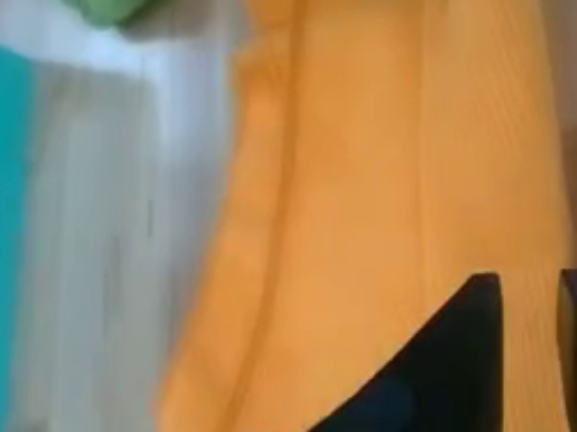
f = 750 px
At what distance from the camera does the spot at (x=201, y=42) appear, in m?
Approximately 0.335 m.
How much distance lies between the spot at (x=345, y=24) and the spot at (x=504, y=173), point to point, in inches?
Around 3.9 in, point to point.
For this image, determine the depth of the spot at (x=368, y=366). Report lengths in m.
The depth is 0.212 m.
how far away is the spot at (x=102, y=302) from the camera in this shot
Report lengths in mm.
About 360 mm.
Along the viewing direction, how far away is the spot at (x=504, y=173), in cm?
I'd say 16.4 cm.
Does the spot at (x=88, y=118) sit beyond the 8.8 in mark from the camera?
yes
